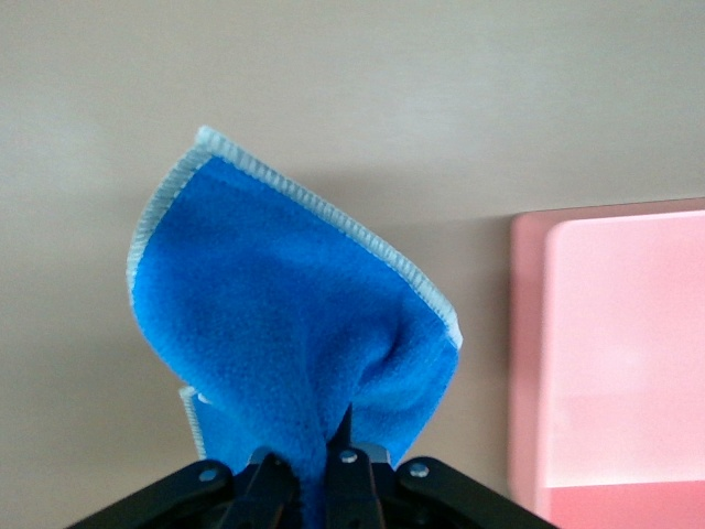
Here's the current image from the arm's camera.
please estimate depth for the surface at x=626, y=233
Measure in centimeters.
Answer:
38 centimeters, roughly.
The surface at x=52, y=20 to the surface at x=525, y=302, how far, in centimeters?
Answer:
Just about 46 centimeters.
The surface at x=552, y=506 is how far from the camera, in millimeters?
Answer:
I'd estimate 440 millimeters.
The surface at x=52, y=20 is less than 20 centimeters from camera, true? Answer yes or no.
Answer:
No
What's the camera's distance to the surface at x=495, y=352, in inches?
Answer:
The camera is 17 inches from the surface at x=495, y=352.
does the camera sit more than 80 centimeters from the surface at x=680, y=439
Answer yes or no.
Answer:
No
